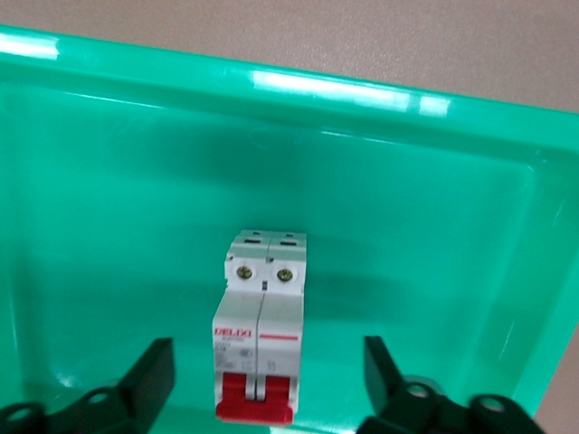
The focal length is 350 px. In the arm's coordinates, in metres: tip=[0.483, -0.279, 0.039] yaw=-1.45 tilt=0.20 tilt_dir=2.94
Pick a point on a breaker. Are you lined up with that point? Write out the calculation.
Breaker: pixel (261, 325)
Spot straight below the gripper: (268, 345)
Offset right in the picture ≈ 0.000 m
Offset up in the picture ≈ 0.024 m
Picture right, in the arm's axes = (cos(yaw), sin(yaw)) = (cos(-1.45), sin(-1.45)) = (0.121, -0.993)
Picture up, in the arm's axes = (-sin(yaw), cos(yaw)) = (0.993, 0.121)
Move = offset right · picture right + offset up · picture up = 0.000 · (0.121, -0.993) + 0.024 · (0.993, 0.121) = (0.024, 0.003) m
Target = tip + move = (0.483, -0.279) + (0.024, 0.003) = (0.507, -0.276) m
Length of the move = √(0.024² + 0.003²) = 0.024 m
Lined up (within 0.02 m)? 0.024 ≥ 0.02, so no
